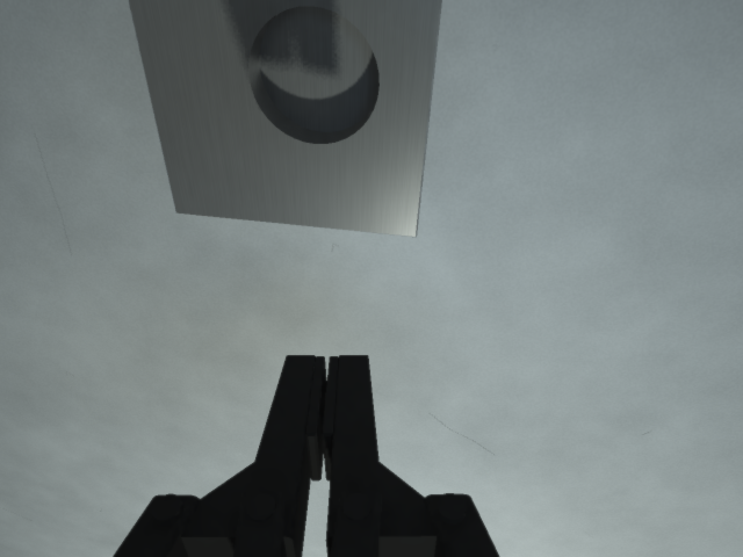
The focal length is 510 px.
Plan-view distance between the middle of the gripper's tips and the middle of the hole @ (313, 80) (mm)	55
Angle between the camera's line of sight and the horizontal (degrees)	52
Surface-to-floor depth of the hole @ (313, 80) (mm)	9
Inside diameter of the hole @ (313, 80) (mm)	33
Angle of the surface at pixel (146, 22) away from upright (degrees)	90
